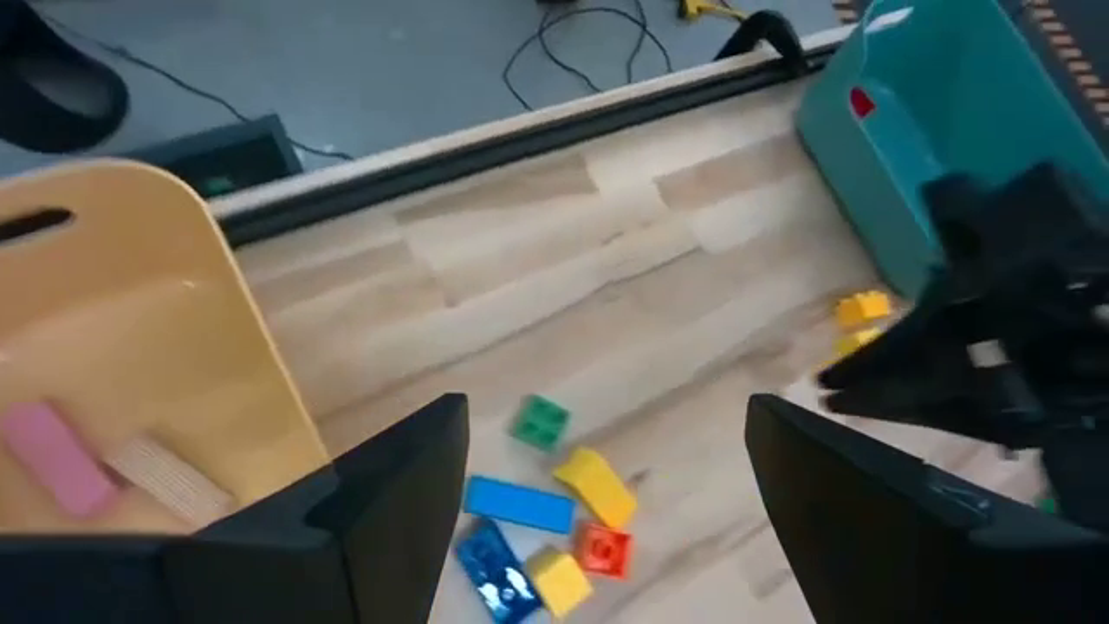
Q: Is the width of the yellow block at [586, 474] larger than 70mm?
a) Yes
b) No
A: b)
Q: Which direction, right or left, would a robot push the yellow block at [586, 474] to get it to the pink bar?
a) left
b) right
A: a)
